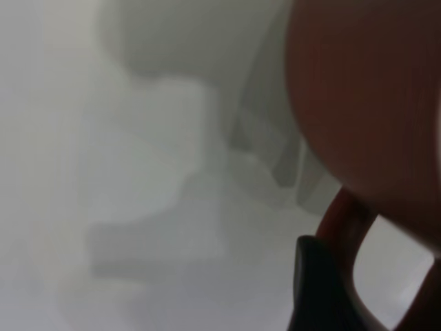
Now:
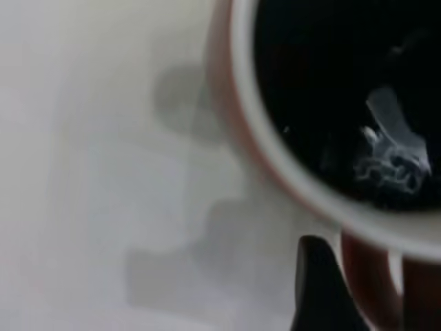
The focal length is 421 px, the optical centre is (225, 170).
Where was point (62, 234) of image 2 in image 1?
out of view
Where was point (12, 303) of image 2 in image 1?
out of view
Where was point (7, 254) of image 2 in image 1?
out of view
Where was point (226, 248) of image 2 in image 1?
out of view
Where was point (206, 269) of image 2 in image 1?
out of view
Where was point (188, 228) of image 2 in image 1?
out of view
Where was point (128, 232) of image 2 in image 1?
out of view
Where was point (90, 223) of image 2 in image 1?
out of view
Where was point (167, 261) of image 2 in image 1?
out of view
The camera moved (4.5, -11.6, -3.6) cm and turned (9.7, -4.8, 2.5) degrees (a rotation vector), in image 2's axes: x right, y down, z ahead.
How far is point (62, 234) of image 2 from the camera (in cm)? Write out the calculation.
Match in image 1: out of view, so can't triangulate
Estimated depth: about 17.8 cm
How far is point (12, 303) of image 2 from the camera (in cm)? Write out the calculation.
Match in image 1: out of view, so can't triangulate
Estimated depth: about 18.4 cm
